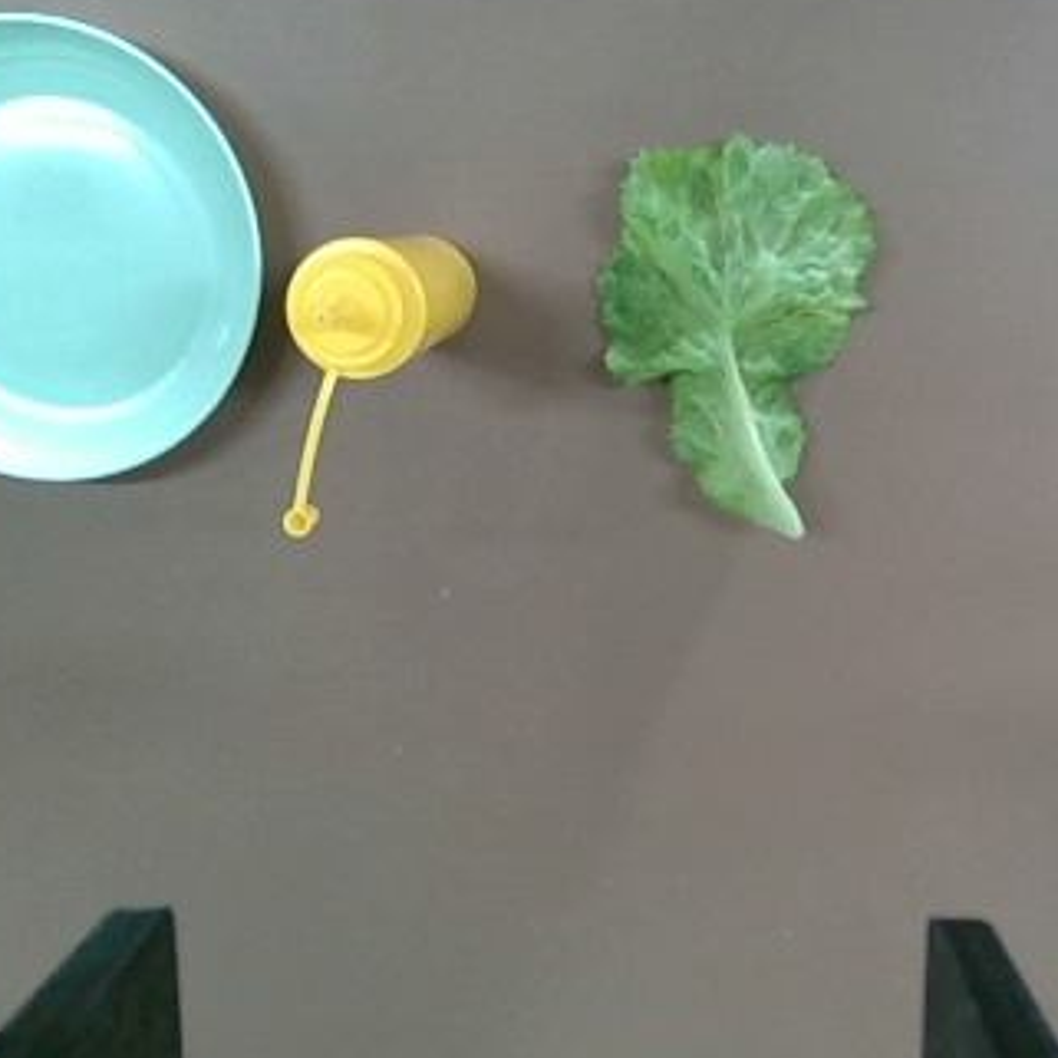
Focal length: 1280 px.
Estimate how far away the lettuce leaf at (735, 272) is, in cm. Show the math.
True size ≈ 14.2 cm
Edges: (684, 462), (771, 144)
Size in the image = sqrt((771 - 684)^2 + (462 - 144)^2) = 330 px
Depth = focal length * true size / size in the image = 1280 * 14.2 / 330 = 55.1 cm
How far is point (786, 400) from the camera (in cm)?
57.0
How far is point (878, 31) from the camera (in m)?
0.541
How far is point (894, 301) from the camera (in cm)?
56.5
